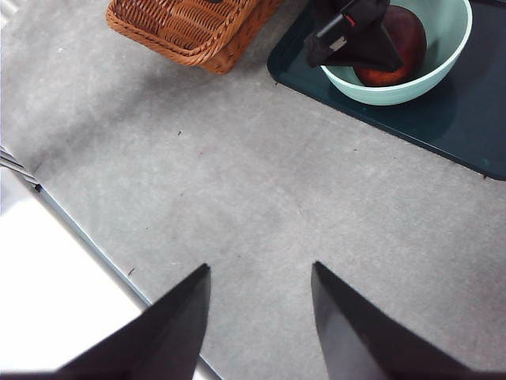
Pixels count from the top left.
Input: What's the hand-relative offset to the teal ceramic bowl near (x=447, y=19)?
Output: 154 millimetres to the right, 96 millimetres up, 220 millimetres forward
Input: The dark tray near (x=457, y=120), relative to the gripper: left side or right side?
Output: right
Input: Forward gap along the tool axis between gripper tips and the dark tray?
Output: 195 millimetres
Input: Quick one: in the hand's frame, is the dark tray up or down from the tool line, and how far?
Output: 17 millimetres up
